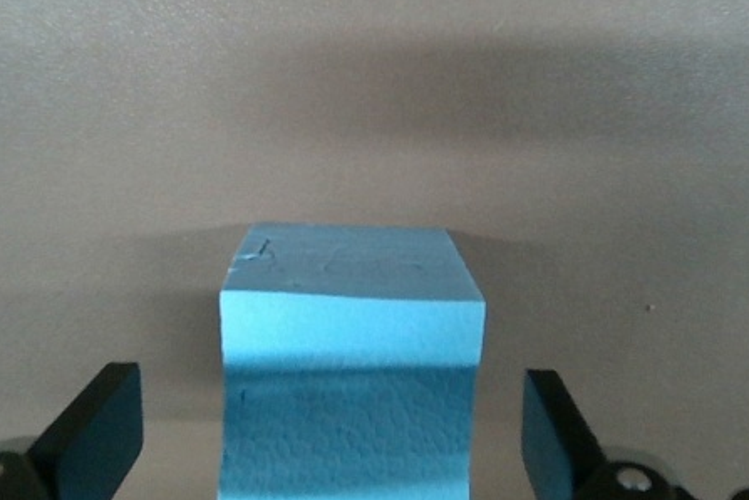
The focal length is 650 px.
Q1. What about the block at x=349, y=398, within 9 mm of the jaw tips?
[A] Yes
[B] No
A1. [B] No

